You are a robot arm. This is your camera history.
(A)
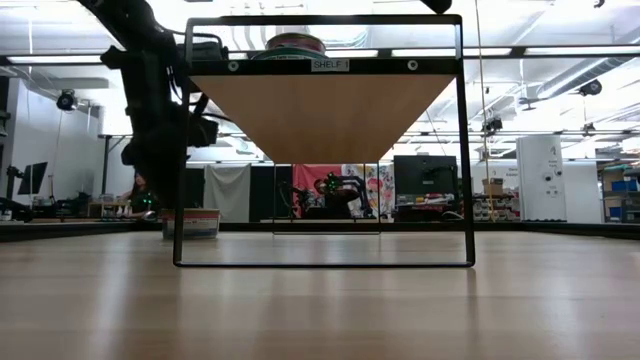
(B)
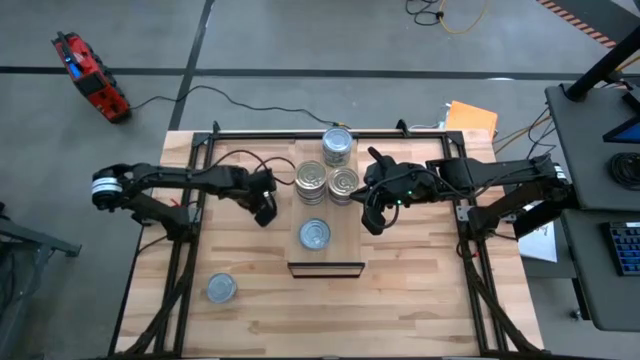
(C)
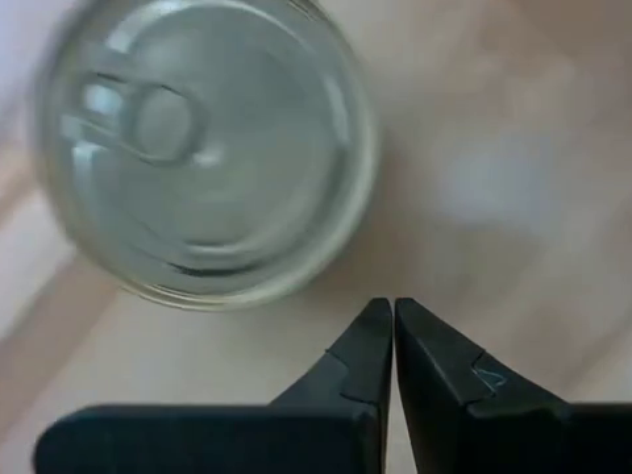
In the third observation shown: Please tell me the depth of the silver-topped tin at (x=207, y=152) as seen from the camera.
14.3 centimetres.
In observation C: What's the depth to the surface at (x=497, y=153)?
13.9 centimetres.
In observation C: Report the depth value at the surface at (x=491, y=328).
14.5 centimetres.
